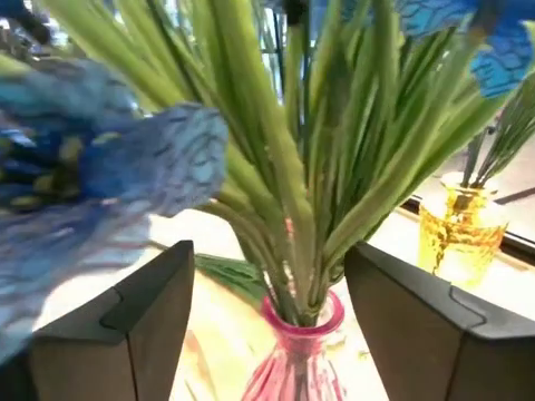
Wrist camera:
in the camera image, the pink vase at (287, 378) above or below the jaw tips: below
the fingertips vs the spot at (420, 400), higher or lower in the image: higher
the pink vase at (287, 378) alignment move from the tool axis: 0.9 centimeters to the right, 8.0 centimeters down
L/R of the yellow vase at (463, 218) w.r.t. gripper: right
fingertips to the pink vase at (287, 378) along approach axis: 2.9 centimeters
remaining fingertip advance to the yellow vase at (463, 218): 19.5 centimeters
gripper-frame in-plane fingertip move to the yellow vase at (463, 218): 18.2 centimeters to the right, 7.4 centimeters down
